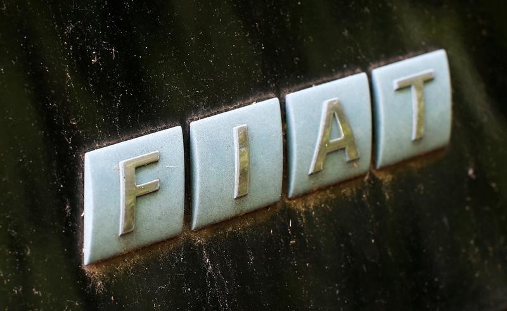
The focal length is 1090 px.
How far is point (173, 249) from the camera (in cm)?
28.3
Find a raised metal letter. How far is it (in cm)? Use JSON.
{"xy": [133, 189], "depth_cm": 26.7}
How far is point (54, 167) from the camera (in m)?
0.262
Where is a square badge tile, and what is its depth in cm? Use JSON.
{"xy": [133, 193], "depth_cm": 26.7}
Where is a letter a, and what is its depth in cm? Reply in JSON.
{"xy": [326, 135], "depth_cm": 30.1}
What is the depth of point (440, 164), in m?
0.344
